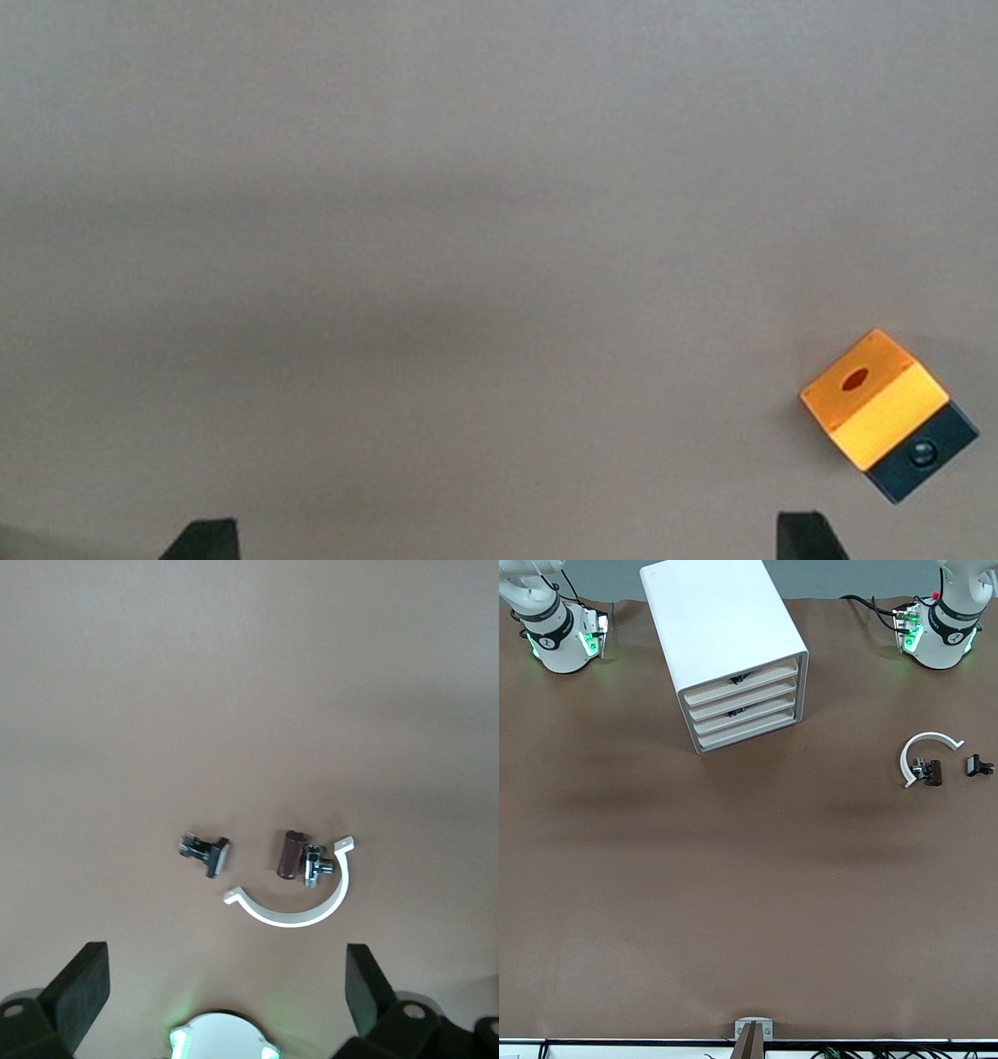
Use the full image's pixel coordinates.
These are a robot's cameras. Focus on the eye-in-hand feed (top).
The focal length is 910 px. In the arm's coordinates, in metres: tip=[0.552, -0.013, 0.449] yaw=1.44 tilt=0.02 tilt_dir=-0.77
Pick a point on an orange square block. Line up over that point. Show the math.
Orange square block: at (883, 407)
Spot straight below the gripper: (556, 200)
Offset right in the picture ≈ 0.199 m
Offset up in the picture ≈ -0.120 m
Picture right, in the arm's axes = (cos(yaw), sin(yaw)) = (cos(1.44), sin(1.44)) = (0.130, 0.991)
Picture up, in the arm's axes = (-sin(yaw), cos(yaw)) = (-0.991, 0.130)
Move = offset right * picture right + offset up * picture up = 0.199 * (0.130, 0.991) + (-0.120) * (-0.991, 0.130) = (0.145, 0.182) m
New position = tip + move = (0.552, -0.013) + (0.145, 0.182) = (0.697, 0.169) m
Length of the move = sqrt(0.145^2 + 0.182^2) = 0.233 m
Lined up already (within 0.02 m)? 0.233 >= 0.02, so no
